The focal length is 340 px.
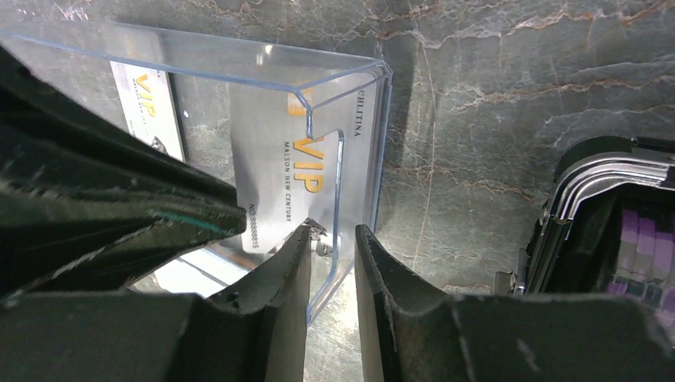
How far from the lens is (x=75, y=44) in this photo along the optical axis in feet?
0.744

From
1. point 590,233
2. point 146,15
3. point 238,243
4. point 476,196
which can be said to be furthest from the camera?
point 238,243

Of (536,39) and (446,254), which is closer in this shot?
(536,39)

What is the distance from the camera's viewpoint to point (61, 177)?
0.087 metres

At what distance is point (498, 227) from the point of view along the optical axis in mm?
141

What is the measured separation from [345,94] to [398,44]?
0.027 metres

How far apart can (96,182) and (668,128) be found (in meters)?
0.166

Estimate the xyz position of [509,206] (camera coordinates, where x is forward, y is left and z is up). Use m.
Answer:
(0.135, -0.068, -0.006)

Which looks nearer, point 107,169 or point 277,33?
point 107,169

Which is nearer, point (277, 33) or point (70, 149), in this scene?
point (70, 149)

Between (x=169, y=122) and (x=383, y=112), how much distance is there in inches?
5.65

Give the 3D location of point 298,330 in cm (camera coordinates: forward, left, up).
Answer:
(10.5, 1.1, -4.2)

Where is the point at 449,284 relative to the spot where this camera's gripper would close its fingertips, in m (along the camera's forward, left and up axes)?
(0.017, -0.056, -0.028)

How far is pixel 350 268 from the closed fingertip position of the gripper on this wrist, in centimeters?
5.5

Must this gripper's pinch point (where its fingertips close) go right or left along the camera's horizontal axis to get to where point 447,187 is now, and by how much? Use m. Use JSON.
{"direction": "right", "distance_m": 0.049}

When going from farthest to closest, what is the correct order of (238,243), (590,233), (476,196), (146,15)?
(238,243)
(146,15)
(476,196)
(590,233)

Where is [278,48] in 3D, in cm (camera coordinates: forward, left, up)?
(15.9, 2.6, 6.7)

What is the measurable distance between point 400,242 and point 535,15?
0.107m

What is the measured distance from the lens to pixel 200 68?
0.597ft

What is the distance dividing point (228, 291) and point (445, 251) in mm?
111

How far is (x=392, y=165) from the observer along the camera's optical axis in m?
0.155

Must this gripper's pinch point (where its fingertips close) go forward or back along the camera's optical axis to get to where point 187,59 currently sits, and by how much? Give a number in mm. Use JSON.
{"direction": "forward", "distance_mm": 35}

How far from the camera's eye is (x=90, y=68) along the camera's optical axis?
250mm

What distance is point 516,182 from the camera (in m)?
0.130

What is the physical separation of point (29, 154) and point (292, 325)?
78mm

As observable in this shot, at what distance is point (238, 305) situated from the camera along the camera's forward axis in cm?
6.7

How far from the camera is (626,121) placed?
0.345ft
